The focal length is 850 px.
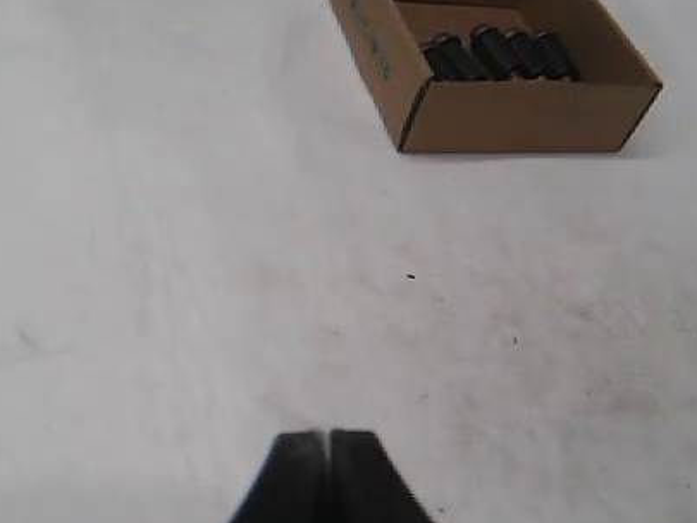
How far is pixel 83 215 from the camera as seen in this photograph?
375 mm

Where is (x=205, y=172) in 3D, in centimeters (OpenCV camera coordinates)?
(-7.0, -4.4, 41.5)

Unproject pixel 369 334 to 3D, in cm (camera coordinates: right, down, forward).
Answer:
(0.9, 3.2, 37.4)

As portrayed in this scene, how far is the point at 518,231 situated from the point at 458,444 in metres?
0.143

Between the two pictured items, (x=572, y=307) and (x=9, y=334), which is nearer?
(x=9, y=334)

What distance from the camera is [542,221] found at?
0.459 meters

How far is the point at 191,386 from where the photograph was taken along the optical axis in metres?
0.331

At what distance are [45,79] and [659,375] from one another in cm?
33.4

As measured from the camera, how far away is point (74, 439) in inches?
11.95

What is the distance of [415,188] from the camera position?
0.450 metres

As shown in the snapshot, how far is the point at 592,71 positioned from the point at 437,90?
0.143 meters

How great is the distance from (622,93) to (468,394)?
0.211m

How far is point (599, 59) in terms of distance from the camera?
1.717 feet

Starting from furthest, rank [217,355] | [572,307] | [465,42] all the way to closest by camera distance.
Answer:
[465,42] → [572,307] → [217,355]

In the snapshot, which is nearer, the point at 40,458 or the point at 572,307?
the point at 40,458

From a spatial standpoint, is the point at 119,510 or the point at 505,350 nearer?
the point at 119,510

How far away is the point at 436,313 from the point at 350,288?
41 millimetres

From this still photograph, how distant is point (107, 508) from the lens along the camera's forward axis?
29.0 centimetres

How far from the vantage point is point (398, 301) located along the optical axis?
392 mm

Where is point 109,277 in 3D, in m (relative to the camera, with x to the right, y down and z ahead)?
(-0.101, 0.007, 0.356)

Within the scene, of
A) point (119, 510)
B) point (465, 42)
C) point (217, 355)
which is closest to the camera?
point (119, 510)

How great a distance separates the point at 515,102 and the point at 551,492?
21.1cm

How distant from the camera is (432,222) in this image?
1.425ft
